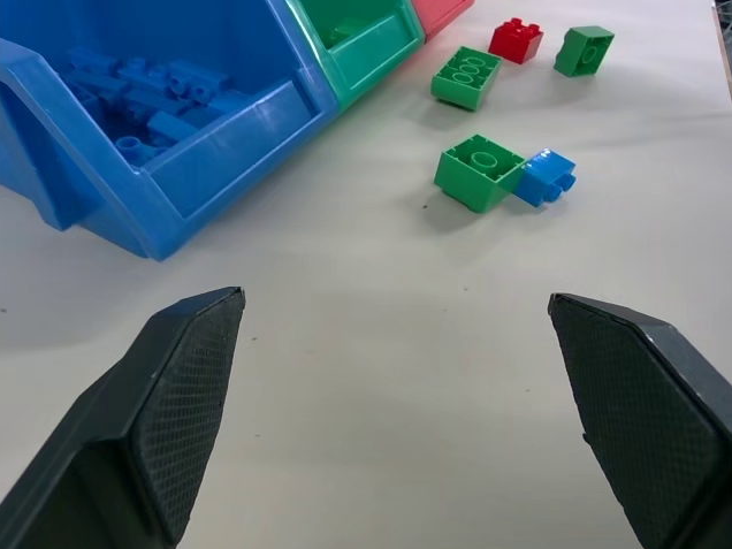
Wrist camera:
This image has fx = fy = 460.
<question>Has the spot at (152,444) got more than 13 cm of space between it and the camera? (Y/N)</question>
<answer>N</answer>
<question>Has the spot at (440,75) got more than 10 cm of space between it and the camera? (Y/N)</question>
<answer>Y</answer>
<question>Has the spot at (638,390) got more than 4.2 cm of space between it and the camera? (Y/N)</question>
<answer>Y</answer>
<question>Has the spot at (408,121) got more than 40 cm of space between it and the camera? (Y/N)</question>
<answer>N</answer>
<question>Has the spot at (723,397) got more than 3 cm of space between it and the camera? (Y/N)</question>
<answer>Y</answer>
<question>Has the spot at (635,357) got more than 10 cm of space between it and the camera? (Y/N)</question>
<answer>N</answer>
